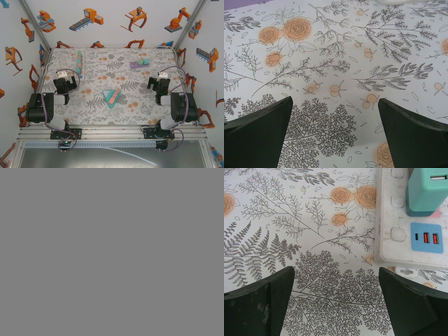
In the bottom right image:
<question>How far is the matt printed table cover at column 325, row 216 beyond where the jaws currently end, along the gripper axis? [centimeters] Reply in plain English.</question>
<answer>7.9cm.</answer>
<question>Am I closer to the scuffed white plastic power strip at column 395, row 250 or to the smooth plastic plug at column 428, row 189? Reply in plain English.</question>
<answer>I'd say the scuffed white plastic power strip.</answer>
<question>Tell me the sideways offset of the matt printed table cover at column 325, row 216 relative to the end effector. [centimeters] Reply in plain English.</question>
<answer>1.5cm to the left, more or less.</answer>
